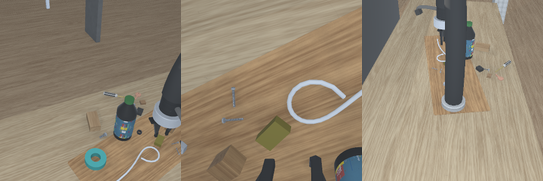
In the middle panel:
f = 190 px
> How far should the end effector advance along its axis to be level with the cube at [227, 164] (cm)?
6.4 centimetres more.
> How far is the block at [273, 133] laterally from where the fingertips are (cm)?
Maybe 3.0 centimetres left.
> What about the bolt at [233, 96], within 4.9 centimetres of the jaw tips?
No
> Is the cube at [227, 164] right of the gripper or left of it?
Going by the photo, left.
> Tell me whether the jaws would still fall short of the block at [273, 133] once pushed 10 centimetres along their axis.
No
